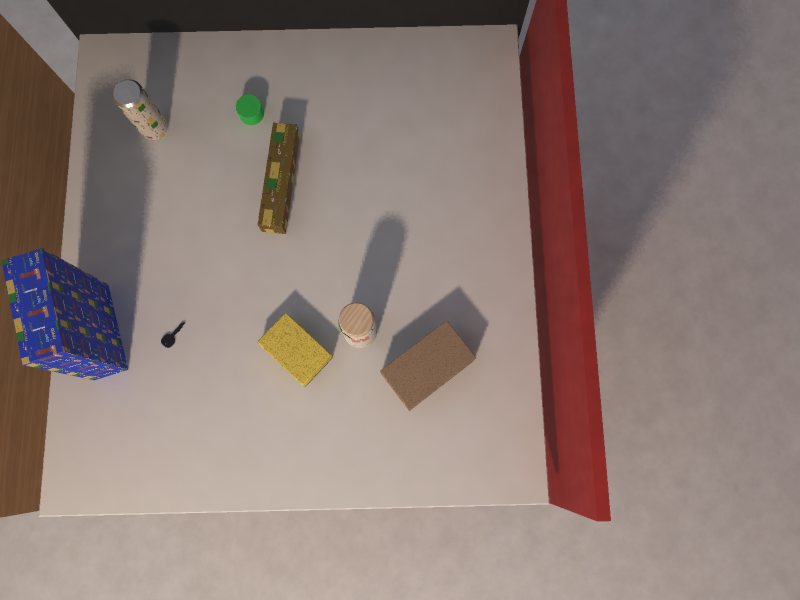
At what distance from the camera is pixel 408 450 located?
1.159m

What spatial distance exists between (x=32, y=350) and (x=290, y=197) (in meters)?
0.501

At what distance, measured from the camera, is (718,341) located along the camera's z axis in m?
2.094

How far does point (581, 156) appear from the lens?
2.224 metres

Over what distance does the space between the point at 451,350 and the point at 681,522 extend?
1.248 meters

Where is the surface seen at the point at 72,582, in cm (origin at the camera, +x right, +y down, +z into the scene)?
(-94.1, 81.2, 195.1)

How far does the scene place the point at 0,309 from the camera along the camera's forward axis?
1.270 meters

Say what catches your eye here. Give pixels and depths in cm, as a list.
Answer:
- cylinder [249,109]: 126.0 cm
- box [427,365]: 114.0 cm

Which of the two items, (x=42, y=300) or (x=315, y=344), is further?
(x=315, y=344)

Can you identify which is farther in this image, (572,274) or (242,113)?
(242,113)

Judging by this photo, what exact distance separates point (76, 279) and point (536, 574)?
1.502 m

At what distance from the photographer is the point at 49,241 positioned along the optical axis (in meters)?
1.455

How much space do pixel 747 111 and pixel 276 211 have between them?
1.792m

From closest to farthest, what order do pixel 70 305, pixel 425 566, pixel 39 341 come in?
pixel 39 341 < pixel 70 305 < pixel 425 566

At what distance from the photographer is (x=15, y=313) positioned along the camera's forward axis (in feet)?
3.199

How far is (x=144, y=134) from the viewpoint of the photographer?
1255 millimetres

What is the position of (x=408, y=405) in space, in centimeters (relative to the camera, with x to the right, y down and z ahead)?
(1.4, 17.5, 112.6)

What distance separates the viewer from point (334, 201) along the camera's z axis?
1.255 meters
